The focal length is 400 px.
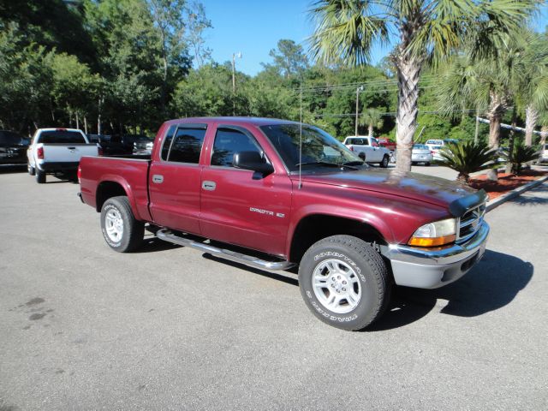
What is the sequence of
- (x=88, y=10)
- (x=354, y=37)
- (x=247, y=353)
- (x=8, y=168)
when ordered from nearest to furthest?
(x=247, y=353)
(x=354, y=37)
(x=8, y=168)
(x=88, y=10)

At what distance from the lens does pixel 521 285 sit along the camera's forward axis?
4.58m

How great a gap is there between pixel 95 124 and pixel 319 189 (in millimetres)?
38719

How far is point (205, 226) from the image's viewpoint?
4.52 metres

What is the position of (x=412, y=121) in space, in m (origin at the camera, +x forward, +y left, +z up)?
(8.09, -2.79, 1.70)

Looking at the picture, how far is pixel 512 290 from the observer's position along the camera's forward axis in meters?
4.42

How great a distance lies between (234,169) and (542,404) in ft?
10.5

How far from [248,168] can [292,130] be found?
985 millimetres

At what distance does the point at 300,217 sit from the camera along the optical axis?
3.67 m

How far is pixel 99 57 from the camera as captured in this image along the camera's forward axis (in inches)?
1125

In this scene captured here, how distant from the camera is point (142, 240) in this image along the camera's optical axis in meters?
5.72

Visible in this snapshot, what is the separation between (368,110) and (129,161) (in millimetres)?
52703

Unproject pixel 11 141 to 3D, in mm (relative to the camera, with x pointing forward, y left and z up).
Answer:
(16703, 10945, 2660)

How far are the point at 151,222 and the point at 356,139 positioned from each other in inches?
793

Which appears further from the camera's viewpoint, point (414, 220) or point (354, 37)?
point (354, 37)

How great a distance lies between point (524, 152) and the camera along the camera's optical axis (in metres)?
15.4

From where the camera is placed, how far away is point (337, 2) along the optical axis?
25.9ft

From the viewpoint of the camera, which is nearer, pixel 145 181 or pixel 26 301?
pixel 26 301

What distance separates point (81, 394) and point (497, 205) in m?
9.45

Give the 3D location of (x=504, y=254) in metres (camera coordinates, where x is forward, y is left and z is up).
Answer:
(5.74, -3.31, -0.71)

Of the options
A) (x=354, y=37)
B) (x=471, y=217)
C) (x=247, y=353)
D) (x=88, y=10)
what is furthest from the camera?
(x=88, y=10)

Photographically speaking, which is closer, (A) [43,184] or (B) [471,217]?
(B) [471,217]

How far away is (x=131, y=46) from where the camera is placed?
28.2 m
